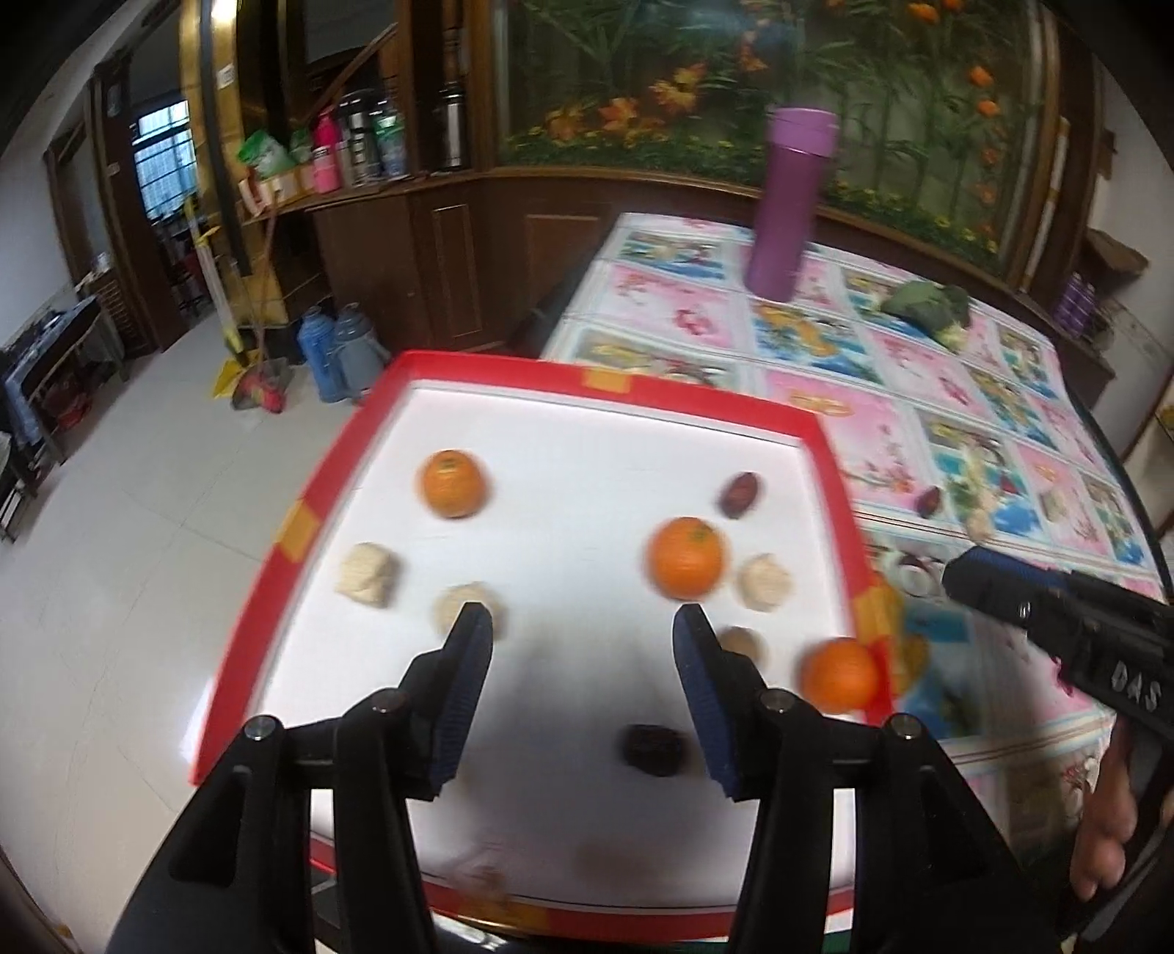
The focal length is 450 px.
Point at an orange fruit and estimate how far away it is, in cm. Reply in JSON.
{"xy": [687, 551], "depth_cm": 17.6}
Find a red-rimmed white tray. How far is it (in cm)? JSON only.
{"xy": [601, 849], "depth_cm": 12.5}
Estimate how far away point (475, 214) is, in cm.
122.2
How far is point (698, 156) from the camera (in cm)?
103.1
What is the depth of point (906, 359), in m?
0.37
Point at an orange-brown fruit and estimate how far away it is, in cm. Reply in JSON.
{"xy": [841, 674], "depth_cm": 14.6}
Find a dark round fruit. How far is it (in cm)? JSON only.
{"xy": [654, 750], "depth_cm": 13.8}
